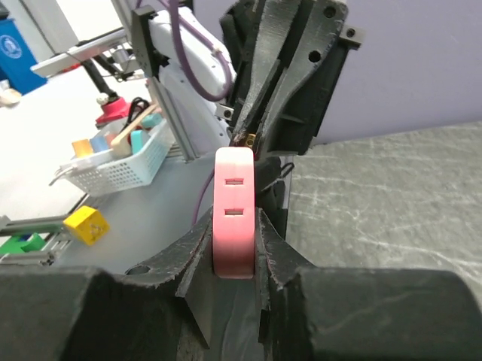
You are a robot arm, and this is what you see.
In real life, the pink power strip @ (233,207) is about 2.2 inches long.
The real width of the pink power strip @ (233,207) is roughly 0.7 inches.
